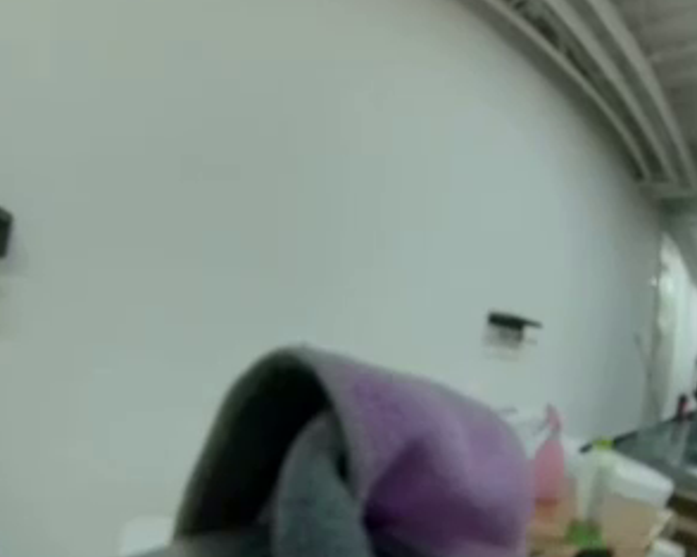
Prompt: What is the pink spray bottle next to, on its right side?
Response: The pink spray bottle is next to some pale containers with bits of green.

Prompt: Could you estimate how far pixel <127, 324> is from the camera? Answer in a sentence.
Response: As far as I can tell, pixel <127, 324> is 73.9 cm from the camera.

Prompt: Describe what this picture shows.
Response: A blurry view of a folded grey and purple cloth in front of a large pale wall, with a pink bottle and other items at the lower right and beams along the ceiling.

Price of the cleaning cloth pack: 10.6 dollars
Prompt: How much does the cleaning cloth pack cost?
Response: The cleaning cloth pack costs 10.6 dollars.

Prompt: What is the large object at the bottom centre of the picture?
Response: A folded grey and purple cloth

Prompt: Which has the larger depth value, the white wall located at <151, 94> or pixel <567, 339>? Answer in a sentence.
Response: Of the white wall located at <151, 94> and pixel <567, 339>, the camera is farther from pixel <567, 339>.

